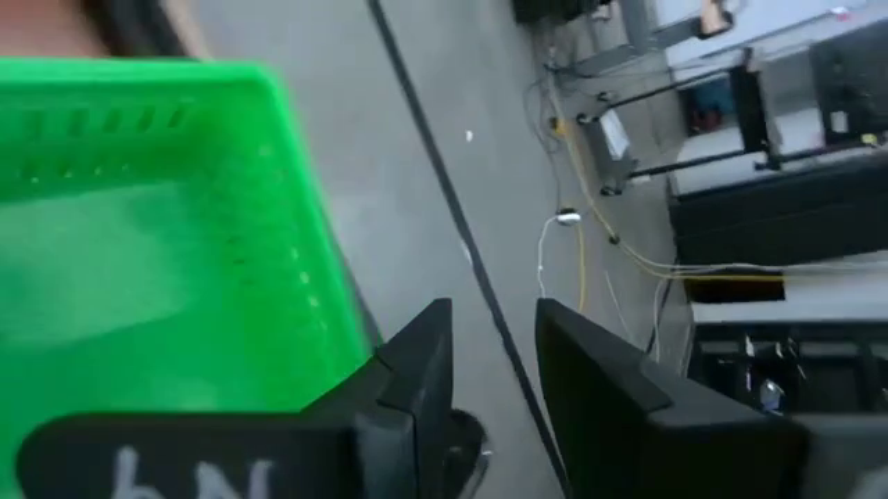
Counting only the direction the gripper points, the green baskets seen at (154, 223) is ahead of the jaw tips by 50 mm.
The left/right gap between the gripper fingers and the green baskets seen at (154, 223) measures 110 mm to the left.
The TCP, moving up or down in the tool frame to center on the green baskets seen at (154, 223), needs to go 11 mm up.
